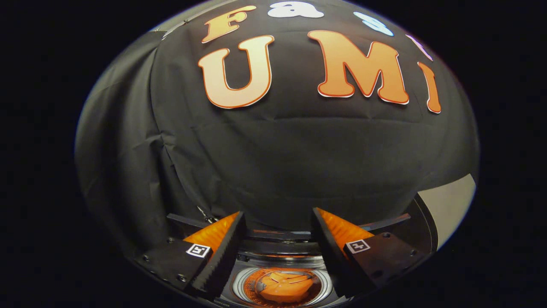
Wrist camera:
In this picture, how far from the camera is the spot at pixel column 324, row 171 (centimetres)?

49.2 centimetres

Depth of the spot at pixel column 298, row 208 from the viewer (centimetres)?

60.0 centimetres

Who's closer to the camera, the spot at pixel column 259, row 78 or the spot at pixel column 191, row 100?

the spot at pixel column 259, row 78

Give me the depth of the spot at pixel column 234, row 154. In centimetres, please.

54.4 centimetres

how far away is the spot at pixel column 311, row 142 from the camera in this shot
In centimetres, please.

45.5 centimetres

Guess how far the spot at pixel column 371, row 186 is from the lens. In centimetres, please.

47.4 centimetres

